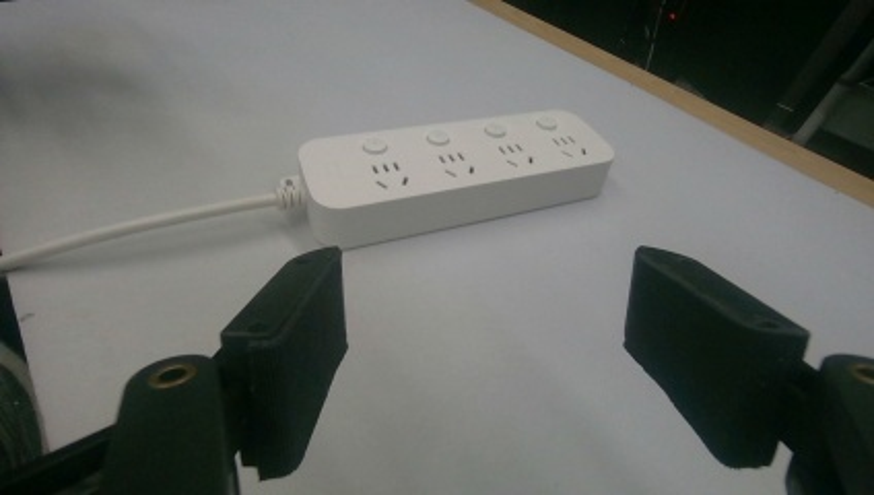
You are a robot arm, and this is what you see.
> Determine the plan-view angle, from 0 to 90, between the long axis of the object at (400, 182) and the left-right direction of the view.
23 deg
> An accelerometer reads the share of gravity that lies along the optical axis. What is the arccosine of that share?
45 deg
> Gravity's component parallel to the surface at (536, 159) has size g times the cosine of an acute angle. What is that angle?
89 deg
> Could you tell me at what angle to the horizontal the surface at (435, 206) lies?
88 deg
